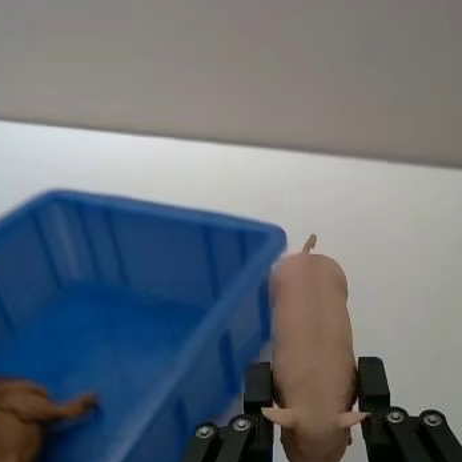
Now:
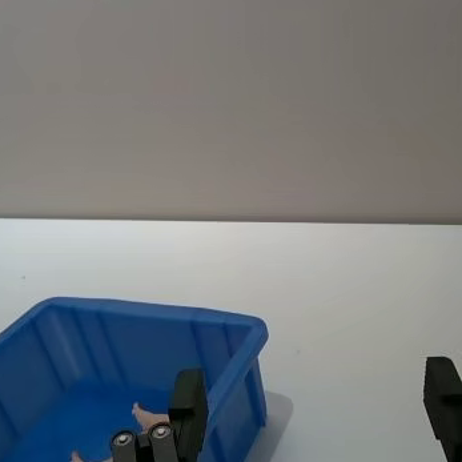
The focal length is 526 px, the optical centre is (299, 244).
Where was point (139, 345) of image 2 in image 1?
[145, 247]
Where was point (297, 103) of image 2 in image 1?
[326, 22]
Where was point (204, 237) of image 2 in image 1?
[212, 157]
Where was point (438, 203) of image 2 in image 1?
[460, 145]
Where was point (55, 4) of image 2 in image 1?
out of view
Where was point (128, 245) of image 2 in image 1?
[132, 158]
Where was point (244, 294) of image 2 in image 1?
[253, 216]
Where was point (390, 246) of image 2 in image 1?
[407, 184]
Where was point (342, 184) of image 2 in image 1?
[363, 116]
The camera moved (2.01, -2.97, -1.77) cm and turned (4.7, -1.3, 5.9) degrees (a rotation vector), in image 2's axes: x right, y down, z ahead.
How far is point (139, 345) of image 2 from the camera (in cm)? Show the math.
Match in image 1: (145, 247)
Lens distortion: small
With the camera's turn undone = (145, 247) rotated by (-4.7, 1.3, -5.9) degrees = (160, 305)
Shift in y = 305 - 345 = -40 px
Pixels from centre = 305 - 244 = 61 px
Depth = (focal length * move down - pixels from centre * move ahead) / shift = (526 * (-2.97) - 61 * (-1.77)) / (-40) = (-1562.22 - (-107.97)) / (-40) = -1454.25 / (-40) = 36.4 cm
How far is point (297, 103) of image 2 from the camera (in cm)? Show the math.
Match in image 1: (326, 22)
Lens distortion: small
With the camera's turn undone = (326, 22) rotated by (-4.7, 1.3, -5.9) degrees = (317, 69)
Shift in y = 69 - 103 = -34 px
Pixels from centre = 69 - 244 = -175 px
Depth = (focal length * move down - pixels from centre * move ahead) / shift = (526 * (-2.97) - (-175) * (-1.77)) / (-34) = (-1562.22 - 309.75) / (-34) = -1871.97 / (-34) = 55.1 cm
